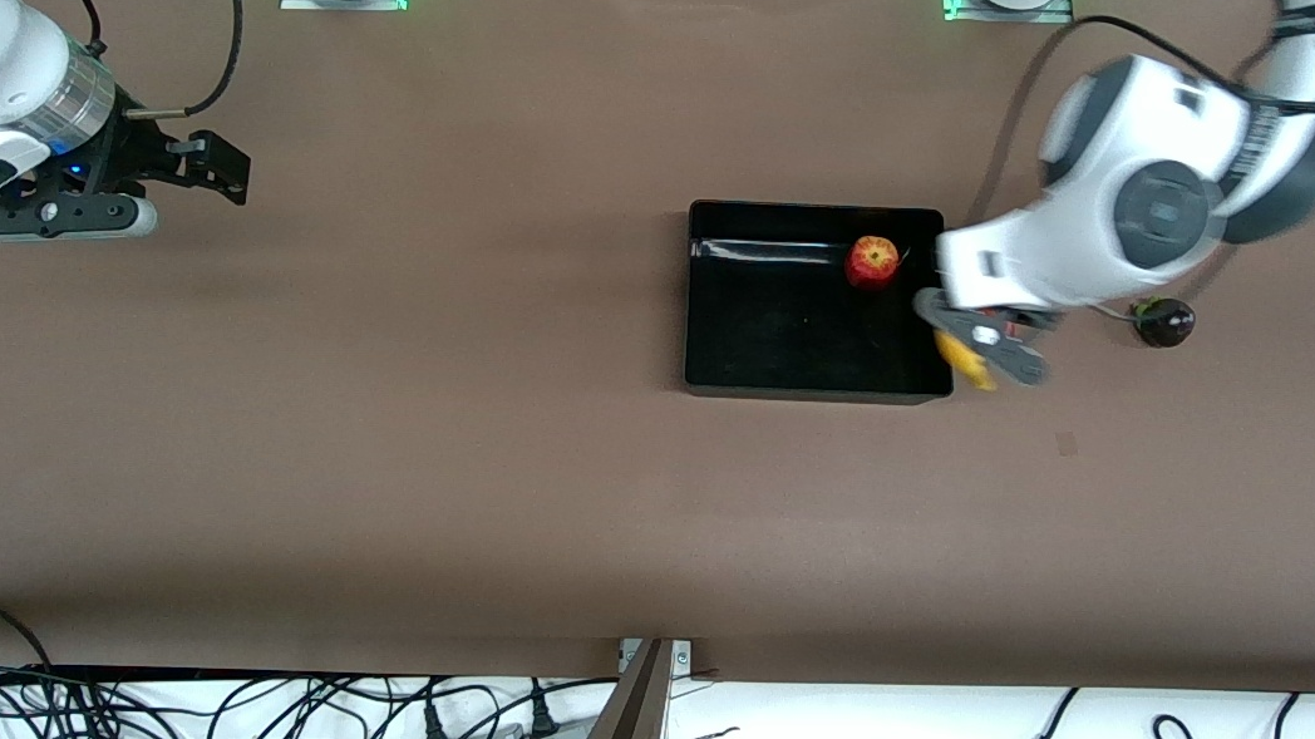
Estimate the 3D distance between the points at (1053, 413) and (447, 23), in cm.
102.9
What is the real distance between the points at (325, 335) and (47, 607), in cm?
44.4
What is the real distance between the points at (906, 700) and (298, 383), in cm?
85.1
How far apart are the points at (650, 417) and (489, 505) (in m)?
0.228
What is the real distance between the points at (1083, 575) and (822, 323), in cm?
43.6
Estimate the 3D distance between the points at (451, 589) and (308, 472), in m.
0.238
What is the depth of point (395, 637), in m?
0.969
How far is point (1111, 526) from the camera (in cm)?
101.1
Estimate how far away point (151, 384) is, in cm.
106.9
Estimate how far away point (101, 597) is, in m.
0.987
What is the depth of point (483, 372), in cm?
107.5
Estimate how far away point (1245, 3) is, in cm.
125.9
